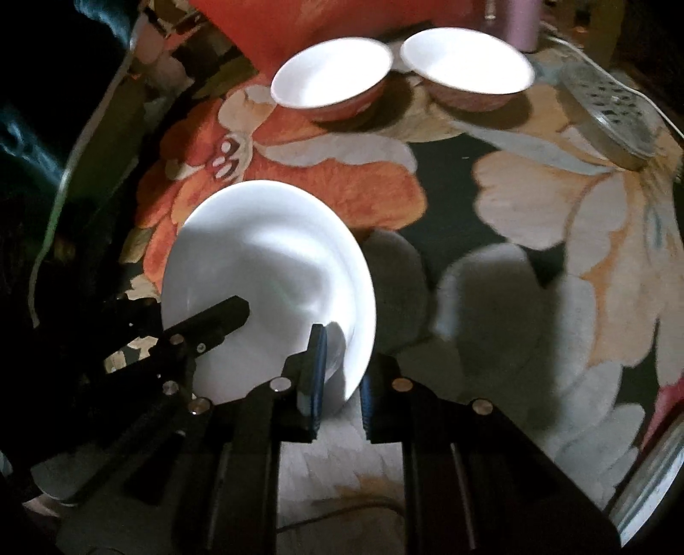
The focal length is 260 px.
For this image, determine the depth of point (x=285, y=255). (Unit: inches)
About 5.2 in.
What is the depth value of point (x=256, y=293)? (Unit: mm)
About 145 mm.
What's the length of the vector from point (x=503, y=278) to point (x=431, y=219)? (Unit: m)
About 0.066 m.
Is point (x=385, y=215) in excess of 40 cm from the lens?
No.
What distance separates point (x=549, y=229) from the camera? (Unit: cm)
About 14.8 cm.
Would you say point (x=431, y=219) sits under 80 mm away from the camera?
No.
